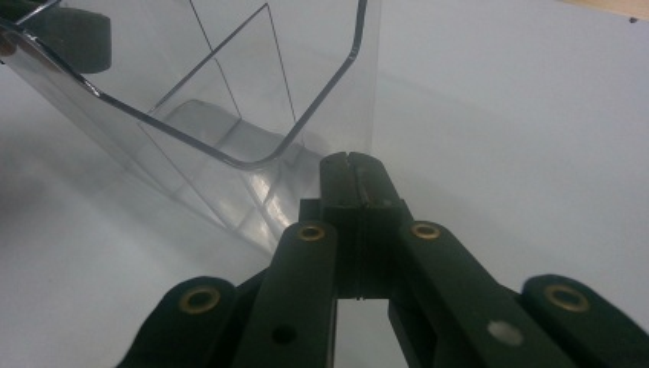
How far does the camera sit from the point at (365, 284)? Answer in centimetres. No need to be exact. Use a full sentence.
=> From the lens, the point at (365, 284) is about 8cm away.
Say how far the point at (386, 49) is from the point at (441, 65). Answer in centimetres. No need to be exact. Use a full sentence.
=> The Euclidean distance from the point at (386, 49) to the point at (441, 65) measures 4cm.
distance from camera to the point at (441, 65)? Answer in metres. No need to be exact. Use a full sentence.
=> The point at (441, 65) appears at a camera distance of 0.21m.
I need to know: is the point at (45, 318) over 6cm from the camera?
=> yes
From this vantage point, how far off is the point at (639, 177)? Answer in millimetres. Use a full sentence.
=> The depth of the point at (639, 177) is 155mm.
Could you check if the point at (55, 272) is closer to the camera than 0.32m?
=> yes
